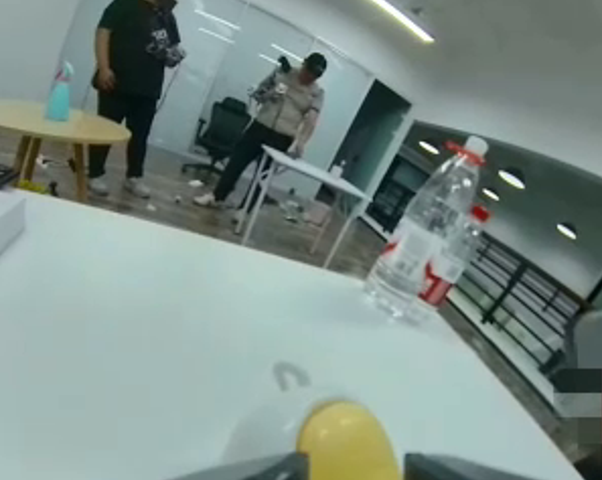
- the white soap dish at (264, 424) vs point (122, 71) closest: The white soap dish at (264, 424).
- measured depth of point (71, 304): 22.2 cm.
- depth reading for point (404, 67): 478.4 cm.
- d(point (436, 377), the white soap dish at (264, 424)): 30.3 cm.
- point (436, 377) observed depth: 34.0 cm.
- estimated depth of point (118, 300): 25.1 cm.
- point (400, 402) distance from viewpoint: 27.1 cm.
